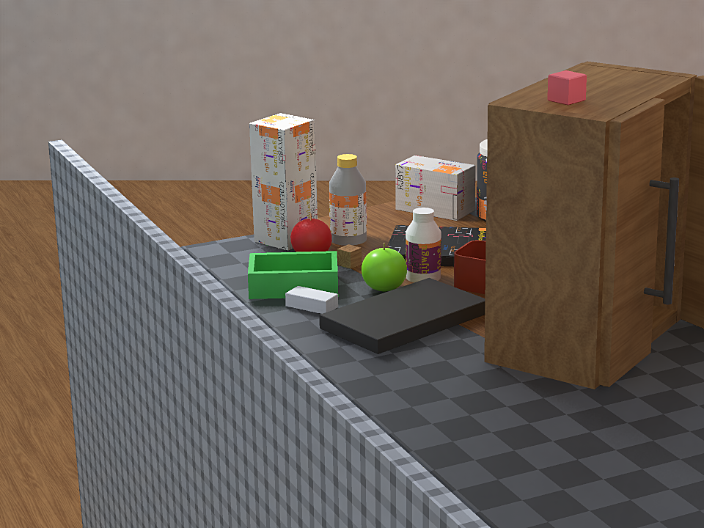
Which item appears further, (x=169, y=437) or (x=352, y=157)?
(x=352, y=157)

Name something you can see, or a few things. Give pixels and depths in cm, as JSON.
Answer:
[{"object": "block", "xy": [567, 87], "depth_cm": 180.0}]

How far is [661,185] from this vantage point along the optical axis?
182.7 centimetres

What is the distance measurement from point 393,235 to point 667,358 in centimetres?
55.1

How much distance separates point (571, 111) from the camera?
70.06 inches

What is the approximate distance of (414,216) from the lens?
2.174 metres

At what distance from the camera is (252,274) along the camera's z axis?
2135mm

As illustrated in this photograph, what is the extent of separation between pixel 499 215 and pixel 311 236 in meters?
0.478

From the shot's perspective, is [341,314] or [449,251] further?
[449,251]

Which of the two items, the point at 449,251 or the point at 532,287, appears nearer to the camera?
the point at 532,287

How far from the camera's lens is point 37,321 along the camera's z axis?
4.584 metres

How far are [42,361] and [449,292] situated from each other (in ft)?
7.998

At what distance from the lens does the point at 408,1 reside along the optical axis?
5.611m

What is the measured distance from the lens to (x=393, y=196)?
567.1 centimetres

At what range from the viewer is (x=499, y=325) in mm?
1901

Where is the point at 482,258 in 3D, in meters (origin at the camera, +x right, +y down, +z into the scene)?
(0.188, -0.008, 2.216)

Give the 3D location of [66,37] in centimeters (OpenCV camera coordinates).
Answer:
(-106.9, -84.9, 573.2)

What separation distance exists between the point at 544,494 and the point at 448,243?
2.455ft
